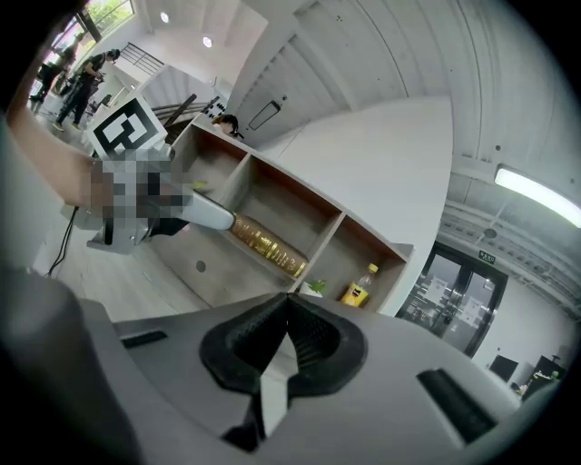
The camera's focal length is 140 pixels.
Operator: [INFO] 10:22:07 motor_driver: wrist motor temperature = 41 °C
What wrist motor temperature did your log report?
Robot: The log reported a wrist motor temperature of 41 °C.
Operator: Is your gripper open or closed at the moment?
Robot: My gripper's fingers look closed, with their tips together.
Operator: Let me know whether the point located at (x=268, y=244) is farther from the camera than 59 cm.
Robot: nope
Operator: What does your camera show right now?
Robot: A tilted fisheye view shows a gripper in front of a shelf unit holding a yellow bottle, with another hand-held device reaching in beside a gold-coloured object.
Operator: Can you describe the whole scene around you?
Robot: I'm in a bright indoor space with a white ceiling, and a shelf unit divided into compartments is in front of my gripper. An arm with a device carrying a black-and-white square marker reaches in from the left, near a long gold-coloured object, and a yellow bottle stands in another compartment. People are visible in the background on the left, and there are glass doors with an exit sign on the right.
